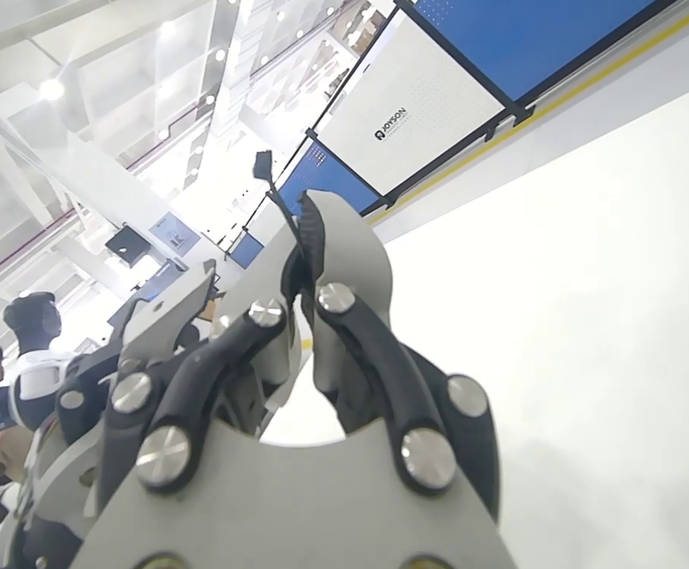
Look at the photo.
Which is farther from the spot the photo was taken from, point (644, 111) or point (472, 155)?
Answer: point (472, 155)
Which is farther from the spot the photo was taken from, point (481, 231) or point (200, 27)?
Answer: point (200, 27)
Which is farther from the spot the photo was taken from, point (339, 38) or point (51, 154)?
Answer: point (339, 38)
I'd like to know the distance between point (472, 155) and point (481, 231). Measure in meters. Roughly is fine. Leave out the unit.
Answer: 2.3
